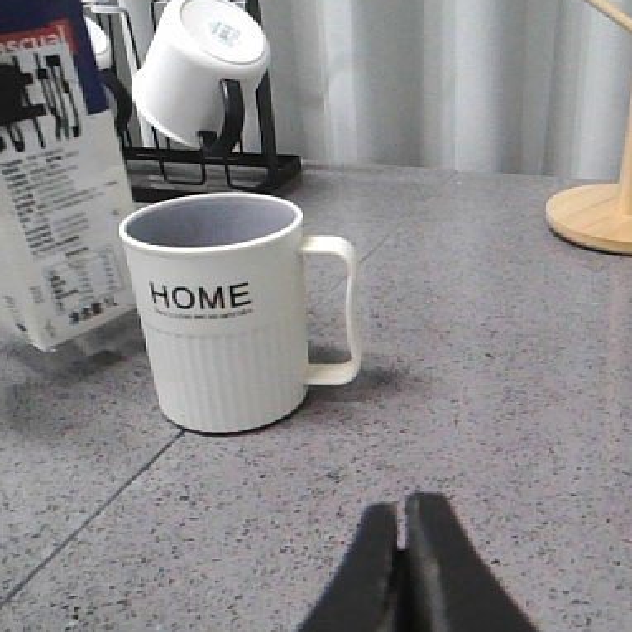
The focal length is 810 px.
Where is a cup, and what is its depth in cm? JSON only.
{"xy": [215, 257], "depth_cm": 34.4}
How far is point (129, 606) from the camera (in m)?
0.30
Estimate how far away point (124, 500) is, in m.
0.35
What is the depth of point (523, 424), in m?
0.40
